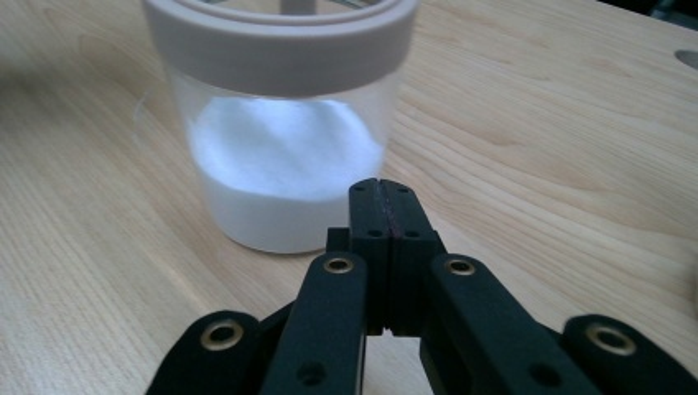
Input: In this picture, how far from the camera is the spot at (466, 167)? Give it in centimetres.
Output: approximately 19.4 centimetres
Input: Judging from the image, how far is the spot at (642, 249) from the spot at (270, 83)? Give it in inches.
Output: approximately 7.2 inches
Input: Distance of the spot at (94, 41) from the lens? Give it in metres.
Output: approximately 0.250 metres
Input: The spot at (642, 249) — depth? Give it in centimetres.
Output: approximately 16.6 centimetres
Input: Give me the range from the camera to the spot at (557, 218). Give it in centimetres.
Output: approximately 17.4 centimetres
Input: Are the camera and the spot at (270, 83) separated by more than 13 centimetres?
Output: no
